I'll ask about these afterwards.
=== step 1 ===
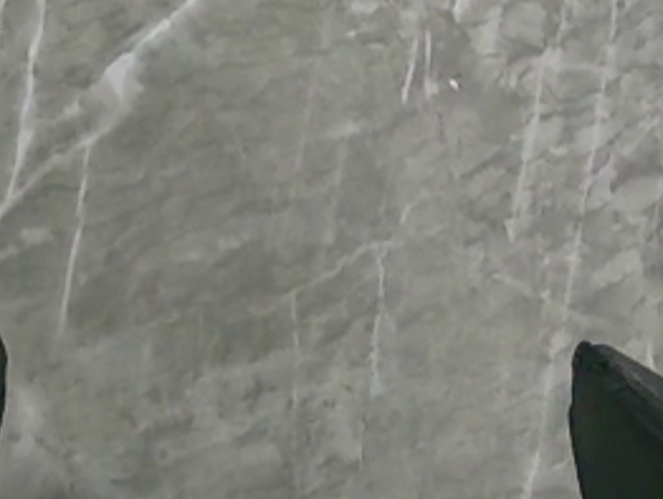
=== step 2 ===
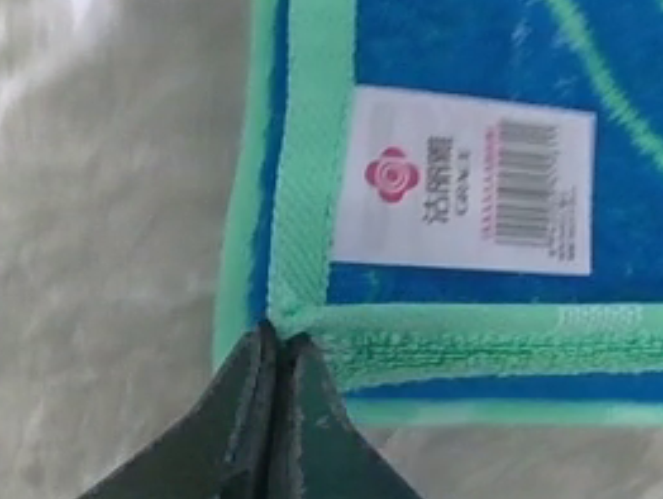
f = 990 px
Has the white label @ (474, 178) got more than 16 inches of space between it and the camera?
no
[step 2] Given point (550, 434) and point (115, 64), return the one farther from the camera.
point (550, 434)
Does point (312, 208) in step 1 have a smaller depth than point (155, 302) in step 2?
no
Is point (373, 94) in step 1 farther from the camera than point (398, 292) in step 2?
yes
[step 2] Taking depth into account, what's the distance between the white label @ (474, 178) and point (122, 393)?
3.3 inches
